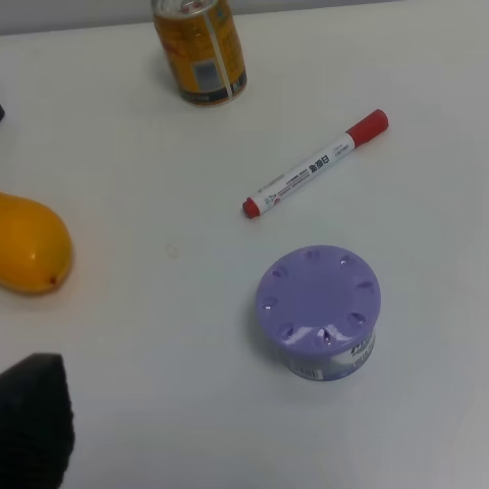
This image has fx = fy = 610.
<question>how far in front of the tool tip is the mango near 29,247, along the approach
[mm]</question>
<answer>About 288 mm.</answer>
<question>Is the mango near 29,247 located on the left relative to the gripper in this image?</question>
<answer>Yes.</answer>
